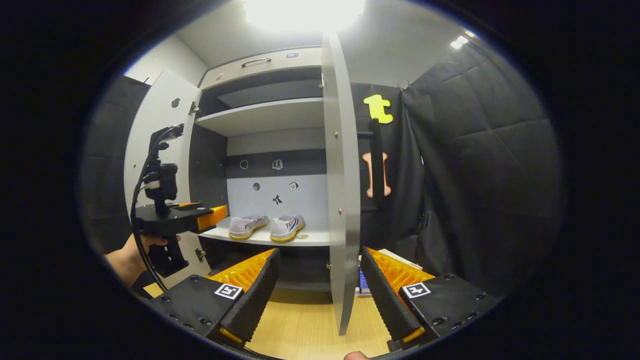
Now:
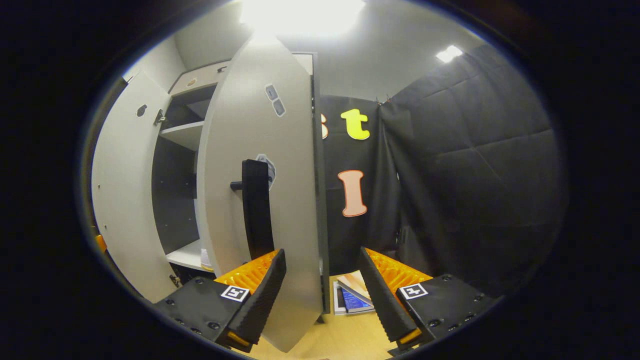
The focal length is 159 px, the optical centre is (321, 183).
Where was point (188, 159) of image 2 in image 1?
[222, 144]
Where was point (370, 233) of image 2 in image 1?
[394, 216]
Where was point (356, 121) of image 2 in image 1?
[379, 106]
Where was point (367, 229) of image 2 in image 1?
[391, 212]
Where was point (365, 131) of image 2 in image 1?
[388, 115]
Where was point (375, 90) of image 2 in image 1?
[396, 76]
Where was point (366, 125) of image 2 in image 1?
[389, 109]
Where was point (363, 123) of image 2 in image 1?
[385, 107]
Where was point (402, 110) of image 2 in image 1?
[422, 95]
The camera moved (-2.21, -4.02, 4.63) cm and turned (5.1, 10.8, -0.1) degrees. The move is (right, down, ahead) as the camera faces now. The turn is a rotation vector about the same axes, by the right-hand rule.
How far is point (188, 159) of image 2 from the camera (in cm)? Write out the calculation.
Match in image 1: (222, 144)
Lens distortion: too large to triangulate
Estimated depth ~ 47.4 cm
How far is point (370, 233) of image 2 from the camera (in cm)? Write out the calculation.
Match in image 1: (394, 216)
Lens distortion: too large to triangulate
Estimated depth ~ 96.3 cm
